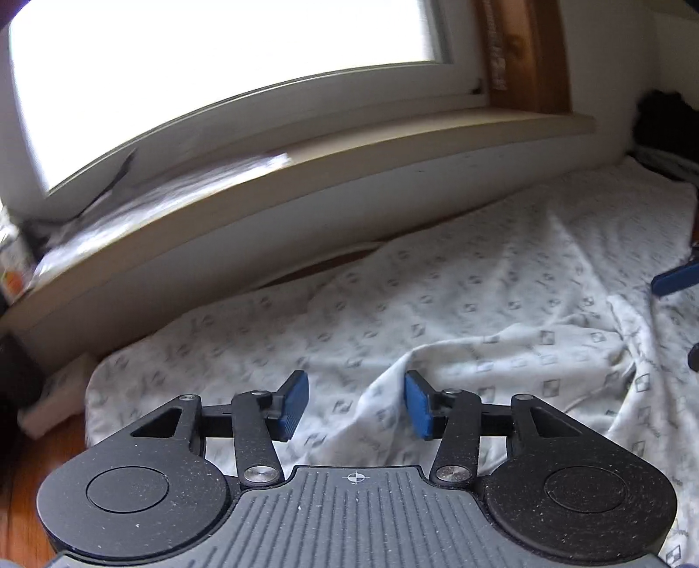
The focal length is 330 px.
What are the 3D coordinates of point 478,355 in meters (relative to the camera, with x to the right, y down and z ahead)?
(0.067, 0.032, 0.172)

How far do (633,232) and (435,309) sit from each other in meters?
0.278

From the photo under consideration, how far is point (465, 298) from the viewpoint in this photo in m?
0.238

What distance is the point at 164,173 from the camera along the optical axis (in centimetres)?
29.3

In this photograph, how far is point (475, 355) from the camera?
0.560ft

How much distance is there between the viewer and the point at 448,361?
0.165 metres

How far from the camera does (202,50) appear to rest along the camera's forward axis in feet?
0.853

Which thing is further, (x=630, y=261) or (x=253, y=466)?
(x=630, y=261)

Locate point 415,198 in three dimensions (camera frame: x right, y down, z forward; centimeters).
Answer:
(6.2, -10.9, 34.2)

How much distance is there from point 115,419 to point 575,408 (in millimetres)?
290

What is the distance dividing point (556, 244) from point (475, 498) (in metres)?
0.289

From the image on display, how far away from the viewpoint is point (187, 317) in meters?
0.245

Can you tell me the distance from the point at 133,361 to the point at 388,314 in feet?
0.656

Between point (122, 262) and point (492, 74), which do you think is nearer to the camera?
point (122, 262)

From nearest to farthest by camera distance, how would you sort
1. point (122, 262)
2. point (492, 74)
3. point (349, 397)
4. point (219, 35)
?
1. point (349, 397)
2. point (122, 262)
3. point (219, 35)
4. point (492, 74)

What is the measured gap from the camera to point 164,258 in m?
0.254

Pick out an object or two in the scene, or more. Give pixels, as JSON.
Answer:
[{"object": "window sill", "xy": [306, 166]}]

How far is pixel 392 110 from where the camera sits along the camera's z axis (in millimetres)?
374
